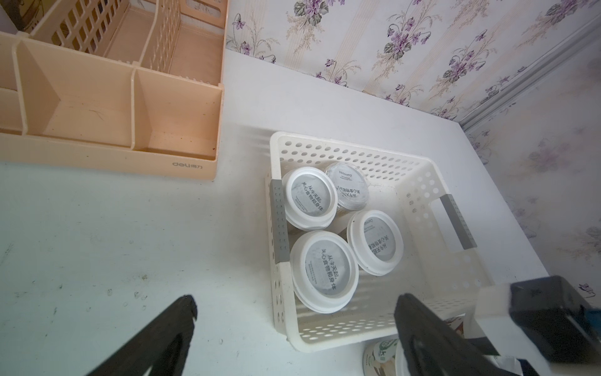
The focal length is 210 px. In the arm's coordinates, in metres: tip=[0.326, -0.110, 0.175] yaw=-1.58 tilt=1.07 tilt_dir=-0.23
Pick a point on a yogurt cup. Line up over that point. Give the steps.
Yogurt cup: at (324, 267)
Spot straight below the gripper: (238, 317)
Gap right in the picture ≈ 0.068 m
Gap up in the picture ≈ 0.040 m
Picture right, in the arm's axes = (cos(yaw), sin(yaw)) = (cos(-1.58), sin(-1.58)) = (-0.009, -1.000)
Picture up, in the arm's axes = (-sin(yaw), cos(yaw)) = (1.000, -0.009)
Move = gap right * picture right + gap up * picture up = 0.068 * (-0.009, -1.000) + 0.040 * (1.000, -0.009) = (0.039, -0.068) m
New position = tip + move = (0.326, -0.110) + (0.039, -0.068) = (0.365, -0.178) m
Distance to move = sqrt(0.039^2 + (-0.068)^2) = 0.078 m
Lined up already (within 0.02 m)? 0.078 >= 0.02, so no
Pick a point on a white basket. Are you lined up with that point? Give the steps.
White basket: at (443, 276)
Spot straight below the gripper: (238, 317)
Gap right in the picture ≈ 0.300 m
Gap up in the picture ≈ 0.054 m
Picture right, in the arm's axes = (cos(yaw), sin(yaw)) = (cos(-1.58), sin(-1.58)) = (-0.009, -1.000)
Picture up, in the arm's axes = (-sin(yaw), cos(yaw)) = (1.000, -0.009)
Move = gap right * picture right + gap up * picture up = 0.300 * (-0.009, -1.000) + 0.054 * (1.000, -0.009) = (0.051, -0.300) m
New position = tip + move = (0.326, -0.110) + (0.051, -0.300) = (0.377, -0.410) m
Distance to move = sqrt(0.051^2 + (-0.300)^2) = 0.304 m
Lined up (within 0.02 m)? 0.304 >= 0.02, so no
